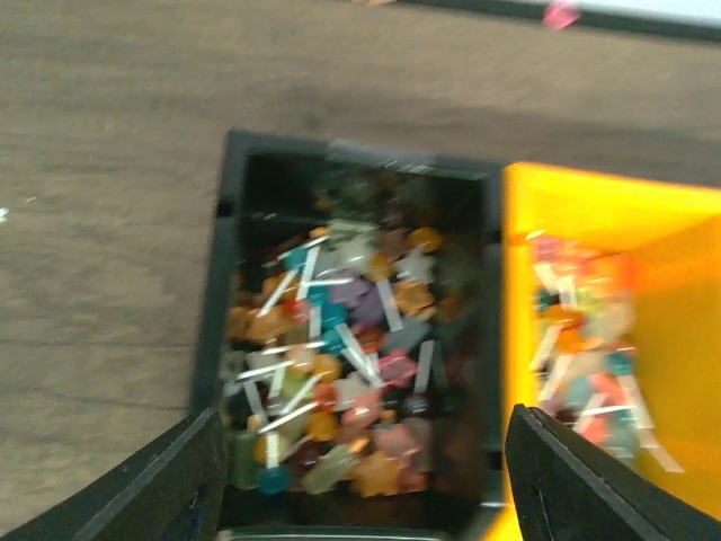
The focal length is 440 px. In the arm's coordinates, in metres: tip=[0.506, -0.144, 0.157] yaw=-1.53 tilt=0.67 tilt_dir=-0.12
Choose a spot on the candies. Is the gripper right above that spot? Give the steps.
Candies: at (338, 361)
Where the gripper would land: (336, 400)
Error right in the image ~ 0.001 m
Error up in the image ~ 0.020 m
Image right, in the arm's axes = (cos(yaw), sin(yaw)) = (cos(-1.53), sin(-1.53)) = (0.041, -0.999)
Image up, in the arm's axes = (-sin(yaw), cos(yaw)) = (0.999, 0.041)
Move = error right * image right + error up * image up = 0.001 * (0.041, -0.999) + 0.020 * (0.999, 0.041) = (0.020, 0.000) m
New position = tip + move = (0.506, -0.144) + (0.020, 0.000) = (0.526, -0.144) m
Distance to move = sqrt(0.020**2 + 0.000**2) = 0.02000 m
Lined up (within 0.02 m)? 0.02000 >= 0.02, so no
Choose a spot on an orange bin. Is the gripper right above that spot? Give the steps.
Orange bin: at (688, 283)
Where the gripper would land: (336, 400)
Error right in the image ~ 0.177 m
Error up in the image ~ 0.056 m
Image right, in the arm's axes = (cos(yaw), sin(yaw)) = (cos(-1.53), sin(-1.53)) = (0.041, -0.999)
Image up, in the arm's axes = (-sin(yaw), cos(yaw)) = (0.999, 0.041)
Move = error right * image right + error up * image up = 0.177 * (0.041, -0.999) + 0.056 * (0.999, 0.041) = (0.063, -0.175) m
New position = tip + move = (0.506, -0.144) + (0.063, -0.175) = (0.569, -0.319) m
Distance to move = sqrt(0.063**2 + (-0.175)**2) = 0.186 m
Lined up (within 0.02 m)? 0.186 >= 0.02, so no
